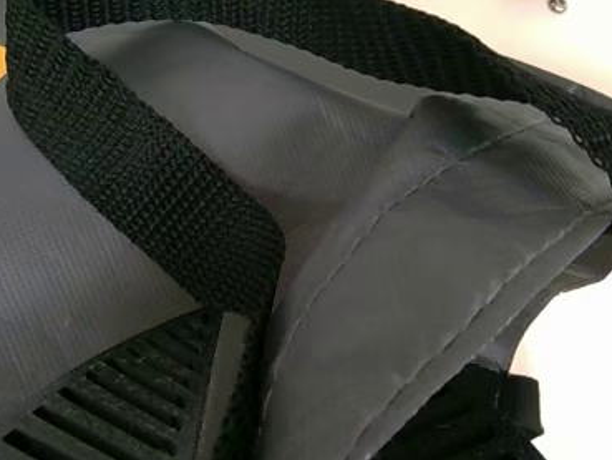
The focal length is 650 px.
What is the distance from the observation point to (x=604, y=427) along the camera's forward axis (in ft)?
1.18

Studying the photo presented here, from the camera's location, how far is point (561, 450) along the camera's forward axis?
350mm

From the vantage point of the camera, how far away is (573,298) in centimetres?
38.6

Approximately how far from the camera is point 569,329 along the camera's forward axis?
37.7 cm

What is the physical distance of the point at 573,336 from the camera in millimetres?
376

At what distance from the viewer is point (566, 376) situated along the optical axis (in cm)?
36.6

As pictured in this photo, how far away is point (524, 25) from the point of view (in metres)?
0.45
